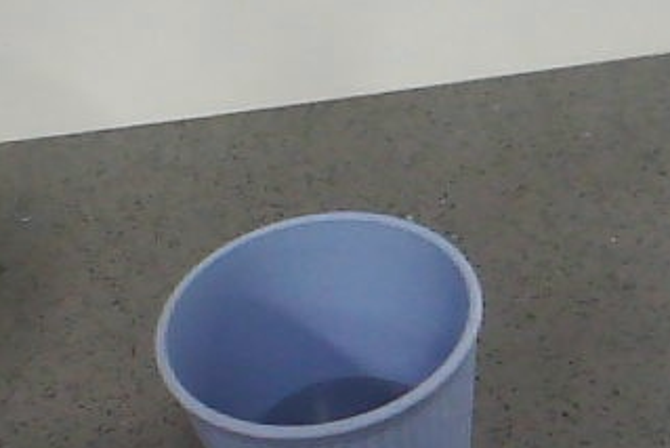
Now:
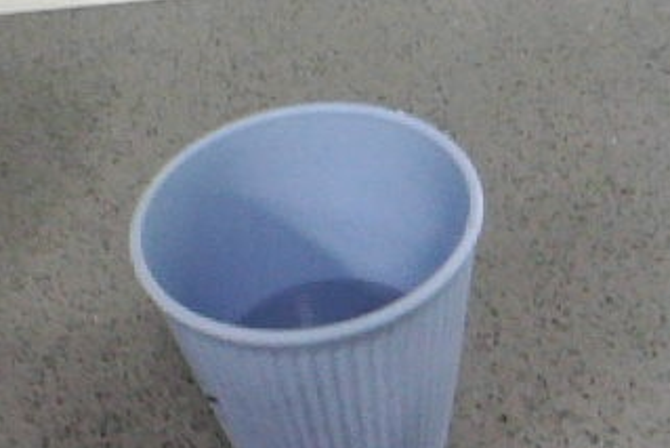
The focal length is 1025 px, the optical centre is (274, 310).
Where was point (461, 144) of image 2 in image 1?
[468, 246]
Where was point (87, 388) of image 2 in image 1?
out of view
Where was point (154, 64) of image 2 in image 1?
[175, 180]
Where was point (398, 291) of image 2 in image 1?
[406, 386]
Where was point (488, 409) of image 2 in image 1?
out of view
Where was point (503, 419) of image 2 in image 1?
out of view
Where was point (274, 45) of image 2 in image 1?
[287, 159]
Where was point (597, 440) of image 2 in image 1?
out of view
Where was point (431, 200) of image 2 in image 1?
[436, 302]
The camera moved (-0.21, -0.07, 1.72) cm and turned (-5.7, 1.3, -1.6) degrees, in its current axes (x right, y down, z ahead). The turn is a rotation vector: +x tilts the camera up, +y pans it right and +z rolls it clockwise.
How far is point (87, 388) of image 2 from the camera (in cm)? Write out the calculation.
Match in image 1: out of view, so can't triangulate
Depth by eye ≈ 35.6 cm
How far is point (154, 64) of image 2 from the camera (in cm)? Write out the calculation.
Match in image 1: (175, 180)
Lens distortion: small
Without the rotation = (175, 180) rotated by (5.7, -1.3, 1.6) degrees = (155, 71)
Shift in y = 71 − 64 = 7 px, too small to triangulate
Depth by eye ≈ 49.1 cm
